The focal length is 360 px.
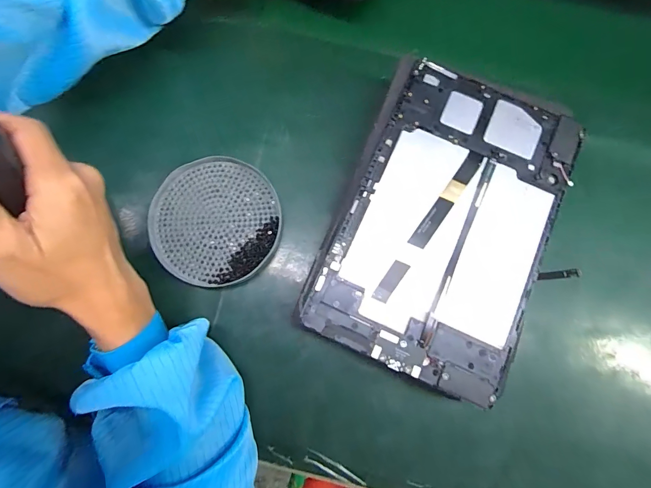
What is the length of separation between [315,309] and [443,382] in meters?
0.105

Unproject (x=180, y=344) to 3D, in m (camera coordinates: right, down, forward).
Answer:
(-0.093, 0.064, 0.231)

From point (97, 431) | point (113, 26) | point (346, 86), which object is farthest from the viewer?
point (346, 86)

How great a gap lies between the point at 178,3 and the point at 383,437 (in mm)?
408

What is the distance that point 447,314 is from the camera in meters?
0.279

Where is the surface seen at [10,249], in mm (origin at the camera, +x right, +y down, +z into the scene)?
(-158, 3, 177)

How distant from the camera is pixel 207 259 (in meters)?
0.320

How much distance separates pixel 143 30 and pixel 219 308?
25.6 cm

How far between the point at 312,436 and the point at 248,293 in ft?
0.435

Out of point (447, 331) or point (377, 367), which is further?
point (377, 367)

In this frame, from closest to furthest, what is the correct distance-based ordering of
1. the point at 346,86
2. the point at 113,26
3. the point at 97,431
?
1. the point at 97,431
2. the point at 113,26
3. the point at 346,86

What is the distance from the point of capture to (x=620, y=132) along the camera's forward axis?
35.9 centimetres

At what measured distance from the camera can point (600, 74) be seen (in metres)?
0.366

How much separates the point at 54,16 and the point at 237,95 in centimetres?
15.3

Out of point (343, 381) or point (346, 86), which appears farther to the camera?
point (346, 86)

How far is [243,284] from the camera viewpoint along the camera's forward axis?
32.7 centimetres

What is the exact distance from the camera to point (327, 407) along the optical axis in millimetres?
317

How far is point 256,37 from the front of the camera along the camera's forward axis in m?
0.364

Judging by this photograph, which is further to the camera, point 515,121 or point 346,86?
point 346,86

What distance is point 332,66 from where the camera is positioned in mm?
362

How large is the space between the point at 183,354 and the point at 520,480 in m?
0.289

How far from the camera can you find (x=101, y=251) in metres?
0.213

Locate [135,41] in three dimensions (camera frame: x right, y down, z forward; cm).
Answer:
(-17.0, -18.1, 31.1)
